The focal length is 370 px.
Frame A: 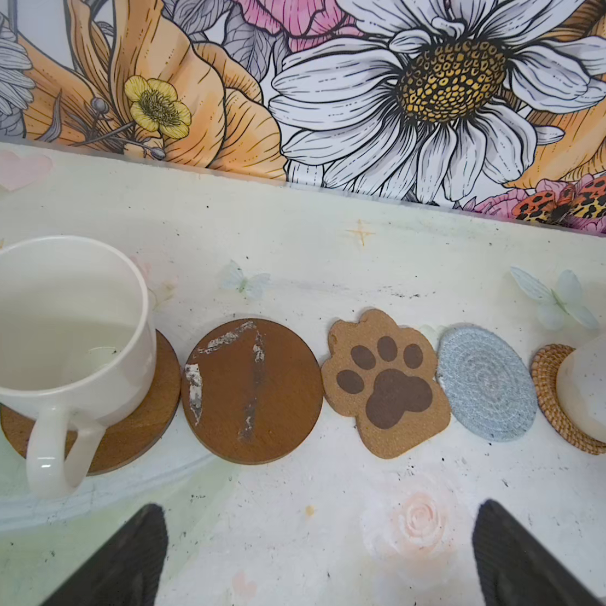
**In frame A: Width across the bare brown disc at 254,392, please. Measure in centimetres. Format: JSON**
{"estimate_cm": 11}

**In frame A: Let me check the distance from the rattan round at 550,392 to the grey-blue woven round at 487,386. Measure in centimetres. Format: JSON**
{"estimate_cm": 7}

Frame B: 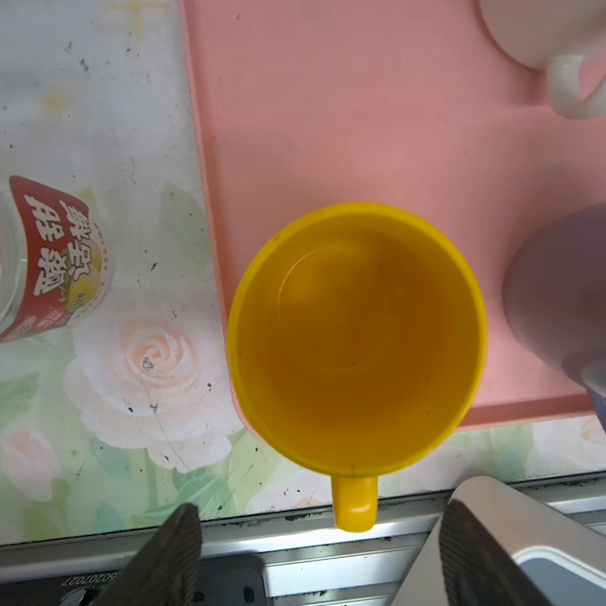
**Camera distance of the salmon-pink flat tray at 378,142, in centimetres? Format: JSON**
{"estimate_cm": 20}

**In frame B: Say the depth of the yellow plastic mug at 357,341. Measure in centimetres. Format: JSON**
{"estimate_cm": 21}

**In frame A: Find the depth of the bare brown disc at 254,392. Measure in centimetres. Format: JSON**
{"estimate_cm": 29}

